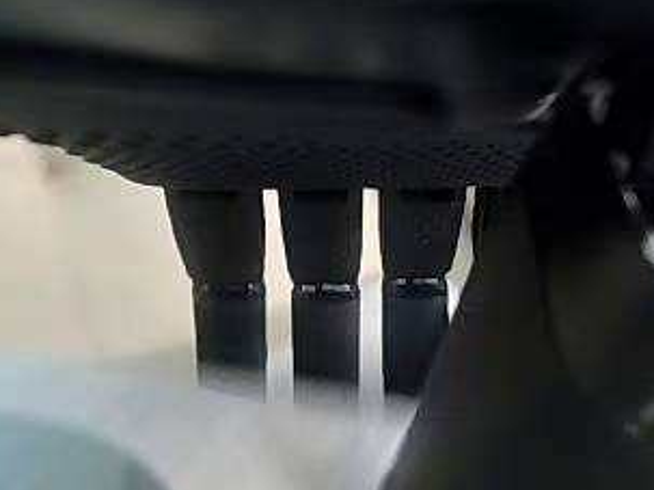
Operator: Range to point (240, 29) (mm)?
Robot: Depth: 61 millimetres.
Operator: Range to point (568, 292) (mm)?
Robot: Depth: 65 millimetres.
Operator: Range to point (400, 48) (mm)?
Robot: Depth: 62 millimetres.
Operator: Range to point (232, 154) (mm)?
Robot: Depth: 90 millimetres.
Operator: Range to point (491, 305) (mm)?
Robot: Depth: 75 millimetres.
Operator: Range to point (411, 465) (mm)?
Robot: Depth: 89 millimetres.
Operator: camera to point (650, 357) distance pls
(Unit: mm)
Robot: Its depth is about 61 millimetres.
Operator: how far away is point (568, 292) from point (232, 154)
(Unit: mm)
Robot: Estimated: 48 millimetres.
